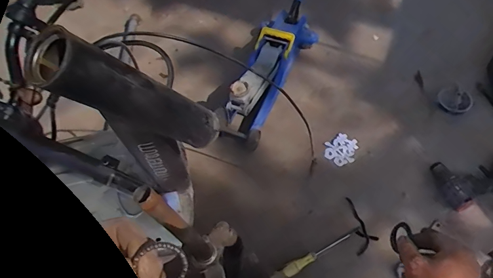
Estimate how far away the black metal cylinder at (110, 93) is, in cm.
35.7
